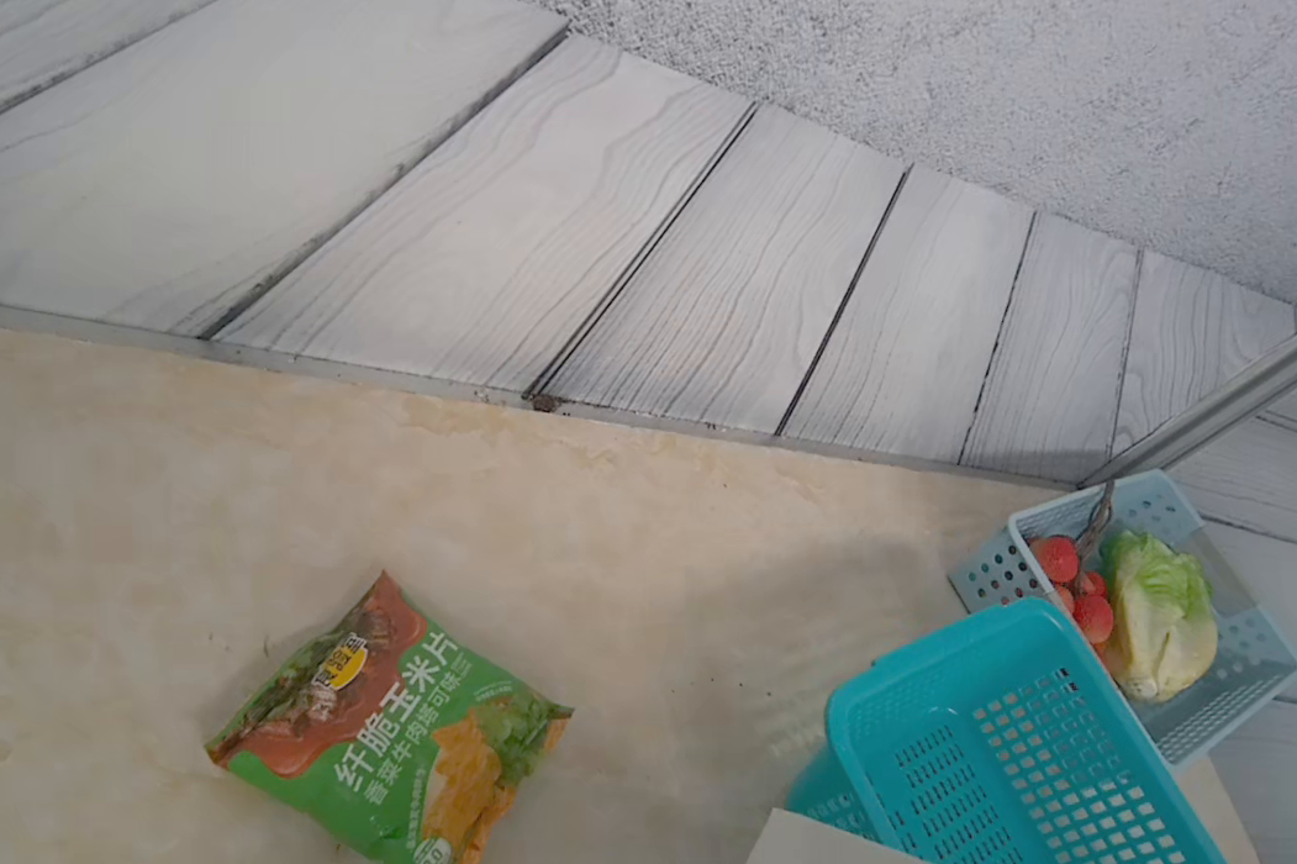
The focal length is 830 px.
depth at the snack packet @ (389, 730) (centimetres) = 41
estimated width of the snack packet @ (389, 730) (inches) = 5
